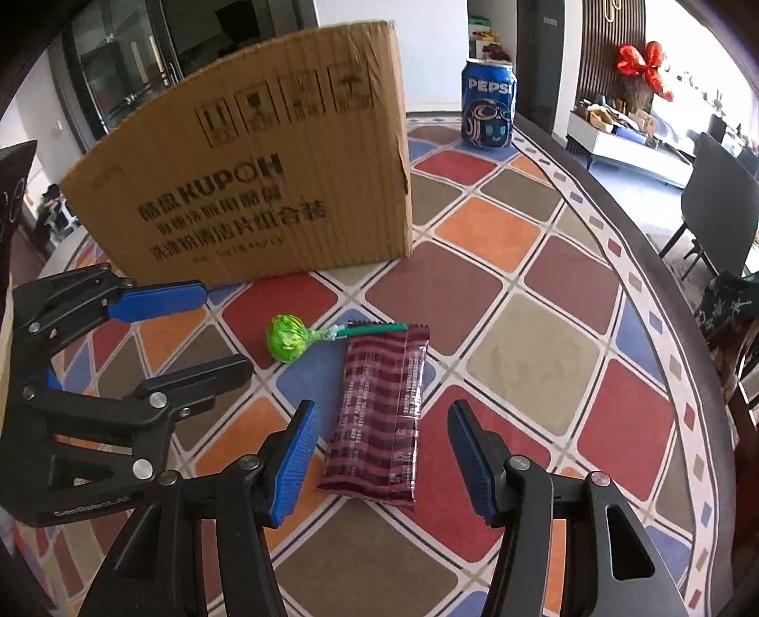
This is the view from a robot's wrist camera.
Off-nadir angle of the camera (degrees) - 36 deg
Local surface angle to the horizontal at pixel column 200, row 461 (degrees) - 0 deg
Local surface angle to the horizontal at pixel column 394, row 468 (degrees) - 5 deg
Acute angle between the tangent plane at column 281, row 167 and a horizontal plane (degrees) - 87 deg
